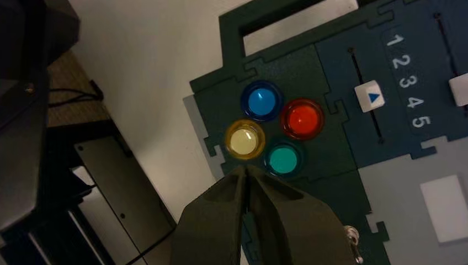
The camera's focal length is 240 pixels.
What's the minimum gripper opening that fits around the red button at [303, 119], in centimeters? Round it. 3
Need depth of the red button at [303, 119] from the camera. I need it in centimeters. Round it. 18
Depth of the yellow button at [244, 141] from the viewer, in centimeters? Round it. 19
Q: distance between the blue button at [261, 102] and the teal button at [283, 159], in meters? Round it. 0.05
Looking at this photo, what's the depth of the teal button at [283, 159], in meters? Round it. 0.18
